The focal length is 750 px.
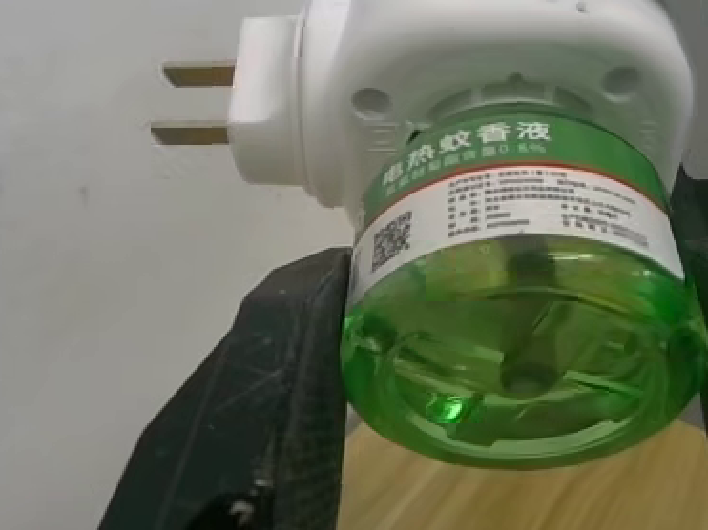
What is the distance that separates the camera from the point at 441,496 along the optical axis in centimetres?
39.8

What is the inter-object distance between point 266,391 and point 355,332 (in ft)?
0.049

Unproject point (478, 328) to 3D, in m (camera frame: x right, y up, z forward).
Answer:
(0.013, -0.007, 0.078)

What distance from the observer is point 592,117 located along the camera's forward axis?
9.3 cm

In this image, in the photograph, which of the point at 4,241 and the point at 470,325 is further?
the point at 4,241

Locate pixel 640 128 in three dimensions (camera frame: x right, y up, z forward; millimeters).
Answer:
(37, 18, 92)

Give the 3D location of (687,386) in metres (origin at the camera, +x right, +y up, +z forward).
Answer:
(0.036, -0.013, 0.078)

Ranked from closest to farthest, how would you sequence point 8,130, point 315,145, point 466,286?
point 466,286 → point 315,145 → point 8,130

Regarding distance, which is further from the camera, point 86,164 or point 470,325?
point 86,164

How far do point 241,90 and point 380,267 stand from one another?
0.039 m

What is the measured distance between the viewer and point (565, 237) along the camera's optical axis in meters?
0.072

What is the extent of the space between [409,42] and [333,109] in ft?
0.045

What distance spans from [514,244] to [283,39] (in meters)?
0.052

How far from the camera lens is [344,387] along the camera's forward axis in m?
0.086

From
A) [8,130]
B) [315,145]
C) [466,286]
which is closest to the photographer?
[466,286]

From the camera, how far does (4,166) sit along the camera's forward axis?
8.42 inches

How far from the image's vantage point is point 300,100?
0.330ft

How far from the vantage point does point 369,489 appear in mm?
398

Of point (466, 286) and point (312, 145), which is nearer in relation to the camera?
point (466, 286)

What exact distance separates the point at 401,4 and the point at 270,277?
3.6cm

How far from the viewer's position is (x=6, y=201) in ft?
0.715

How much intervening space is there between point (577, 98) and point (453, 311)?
0.113ft

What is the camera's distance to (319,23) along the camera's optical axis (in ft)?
0.330
